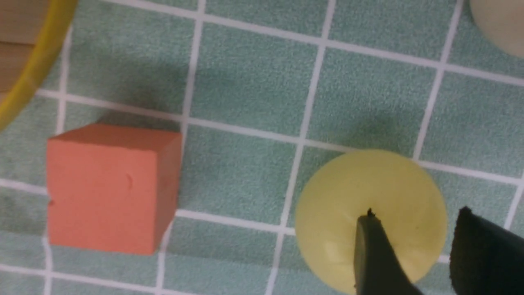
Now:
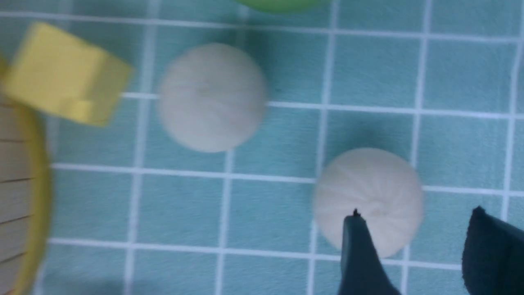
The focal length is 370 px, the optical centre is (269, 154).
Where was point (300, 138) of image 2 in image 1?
out of view
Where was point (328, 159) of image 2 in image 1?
out of view
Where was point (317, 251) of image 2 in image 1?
[449, 57]
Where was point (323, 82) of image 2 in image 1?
out of view
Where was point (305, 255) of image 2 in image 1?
[432, 60]
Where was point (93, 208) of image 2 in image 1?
out of view
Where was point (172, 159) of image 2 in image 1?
out of view
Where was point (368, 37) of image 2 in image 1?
out of view
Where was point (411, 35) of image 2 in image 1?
out of view
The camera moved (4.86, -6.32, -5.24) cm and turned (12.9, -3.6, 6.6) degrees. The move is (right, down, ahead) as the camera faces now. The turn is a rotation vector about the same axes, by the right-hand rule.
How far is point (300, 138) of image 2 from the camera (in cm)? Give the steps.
Same point in image 1: out of view, so can't triangulate
Estimated depth ≈ 19.4 cm
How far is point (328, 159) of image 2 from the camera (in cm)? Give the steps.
Same point in image 1: out of view, so can't triangulate
Estimated depth ≈ 19.3 cm
